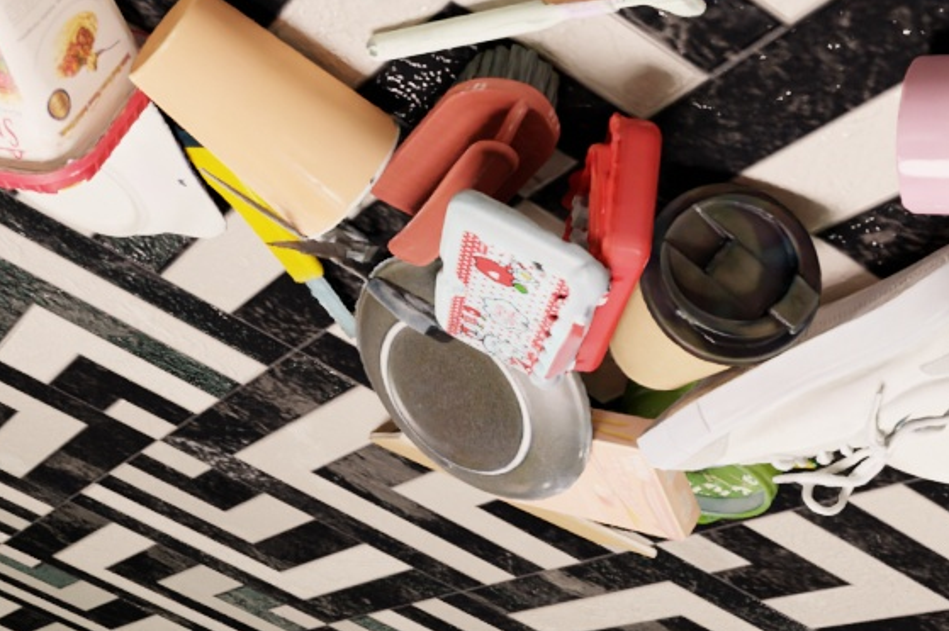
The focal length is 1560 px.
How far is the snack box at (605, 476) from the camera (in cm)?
98.0
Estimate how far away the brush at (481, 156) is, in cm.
77.2
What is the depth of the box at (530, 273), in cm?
77.6
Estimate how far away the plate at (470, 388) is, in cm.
94.9
